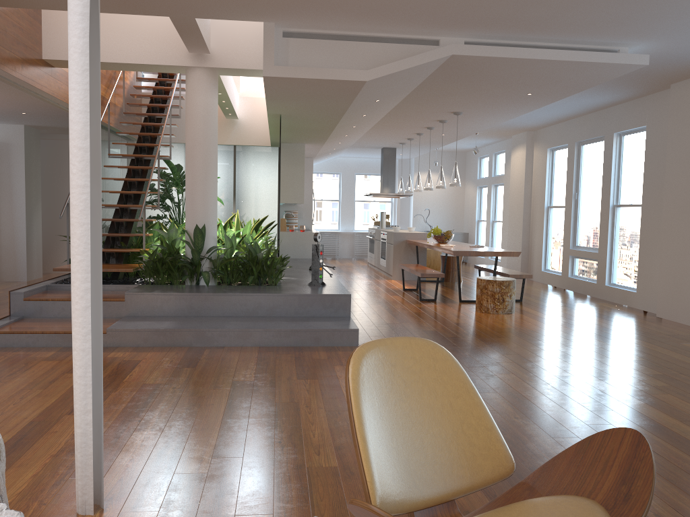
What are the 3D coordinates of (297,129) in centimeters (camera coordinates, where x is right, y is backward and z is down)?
(-65, -815, -176)

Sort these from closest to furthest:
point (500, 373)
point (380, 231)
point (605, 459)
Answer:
point (605, 459) → point (500, 373) → point (380, 231)

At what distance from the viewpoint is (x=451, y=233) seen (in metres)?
9.46

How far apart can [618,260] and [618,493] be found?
290 inches

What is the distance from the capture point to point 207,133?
240 inches

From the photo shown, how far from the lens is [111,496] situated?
2.37 m

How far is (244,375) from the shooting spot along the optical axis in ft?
13.6

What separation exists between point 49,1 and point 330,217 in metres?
10.8

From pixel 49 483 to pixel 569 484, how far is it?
80.0 inches

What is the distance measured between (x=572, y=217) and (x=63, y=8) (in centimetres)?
761

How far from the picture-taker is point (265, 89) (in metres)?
5.51

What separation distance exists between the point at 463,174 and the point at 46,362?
11958mm

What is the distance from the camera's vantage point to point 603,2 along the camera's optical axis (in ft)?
14.2

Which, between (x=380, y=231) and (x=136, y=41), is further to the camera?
(x=380, y=231)

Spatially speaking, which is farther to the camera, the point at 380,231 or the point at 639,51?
the point at 380,231

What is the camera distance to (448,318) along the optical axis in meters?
6.63

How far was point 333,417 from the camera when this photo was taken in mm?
3354

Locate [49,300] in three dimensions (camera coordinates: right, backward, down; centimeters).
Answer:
(-267, -541, 38)

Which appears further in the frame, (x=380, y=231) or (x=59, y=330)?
(x=380, y=231)

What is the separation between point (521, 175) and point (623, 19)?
6538 millimetres

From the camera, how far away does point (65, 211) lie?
10.3m

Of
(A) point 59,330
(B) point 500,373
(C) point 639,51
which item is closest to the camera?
(B) point 500,373

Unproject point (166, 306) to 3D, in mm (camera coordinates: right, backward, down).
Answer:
(-1650, -5531, 446)
